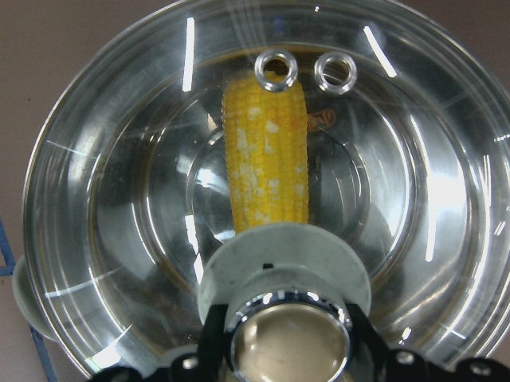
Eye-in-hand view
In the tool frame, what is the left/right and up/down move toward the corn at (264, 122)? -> It's 0.7 centimeters left and 9.0 centimeters up in the gripper's frame.
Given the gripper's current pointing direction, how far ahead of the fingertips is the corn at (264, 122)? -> 5.1 centimeters or so.
